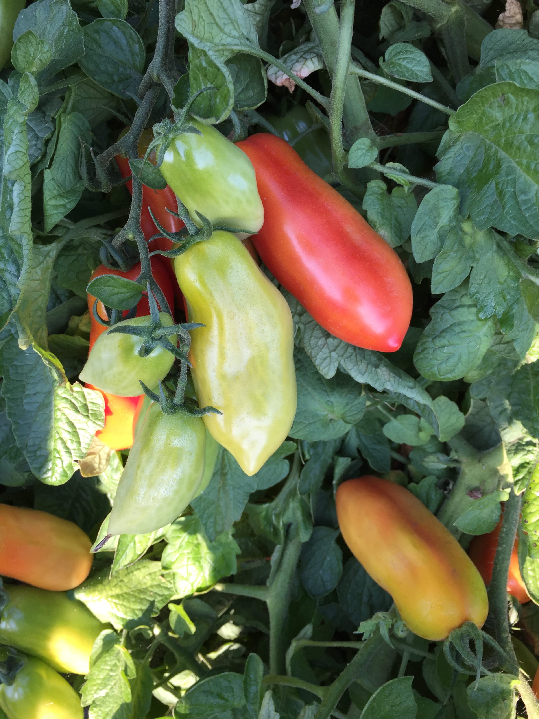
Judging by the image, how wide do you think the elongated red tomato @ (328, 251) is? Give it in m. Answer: About 0.043m
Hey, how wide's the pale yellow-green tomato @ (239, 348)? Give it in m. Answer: About 0.041m
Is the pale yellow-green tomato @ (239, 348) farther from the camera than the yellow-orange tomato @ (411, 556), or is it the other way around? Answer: The yellow-orange tomato
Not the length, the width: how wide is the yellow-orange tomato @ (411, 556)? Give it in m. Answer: About 0.044m
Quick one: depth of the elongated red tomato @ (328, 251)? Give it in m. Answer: About 0.338m
